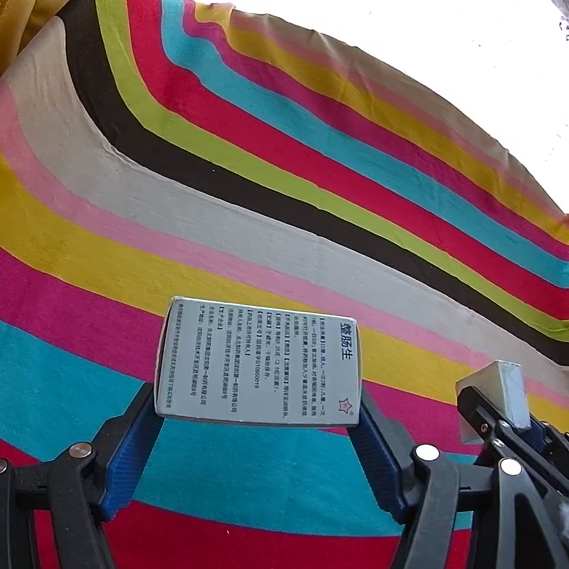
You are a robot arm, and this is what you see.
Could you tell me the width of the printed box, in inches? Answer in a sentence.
From the image, the width of the printed box is estimated at 1.4 inches.
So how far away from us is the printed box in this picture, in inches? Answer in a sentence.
The printed box appears at a camera distance of 3.7 inches.
